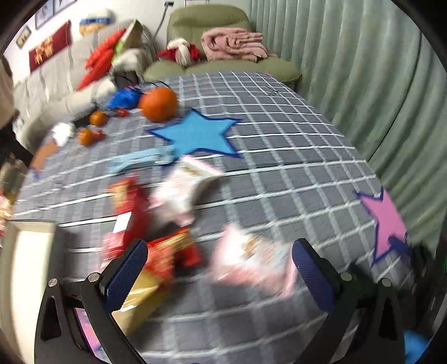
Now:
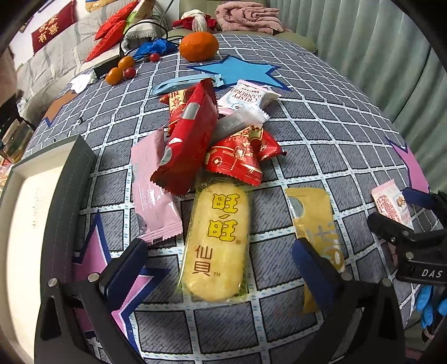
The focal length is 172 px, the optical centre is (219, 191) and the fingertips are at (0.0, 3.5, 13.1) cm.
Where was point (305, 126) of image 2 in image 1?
[243, 209]
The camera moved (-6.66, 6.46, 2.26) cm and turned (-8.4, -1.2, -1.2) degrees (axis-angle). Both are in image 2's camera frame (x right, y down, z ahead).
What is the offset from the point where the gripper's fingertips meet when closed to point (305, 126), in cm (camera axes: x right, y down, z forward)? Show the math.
In image 1: (243, 209)
Lens distortion: too large to triangulate
Depth: about 16.5 cm
Right of the camera: about 9.6 cm
Down from the camera: about -7.2 cm
From the fingertips = (right, down, depth) - fingertips = (9.6, -7.2, 16.5) - (0.0, 3.5, 13.1) = (9.6, -10.7, 3.4) cm
Would closing now pinch that exact spot? no
